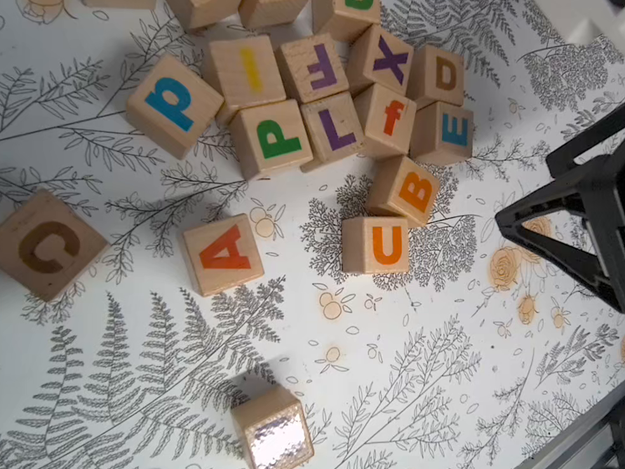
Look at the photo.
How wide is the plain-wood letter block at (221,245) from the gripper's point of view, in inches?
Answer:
It's about 1.2 in across.
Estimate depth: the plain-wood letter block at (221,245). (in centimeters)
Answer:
Estimated at 19.5 cm.
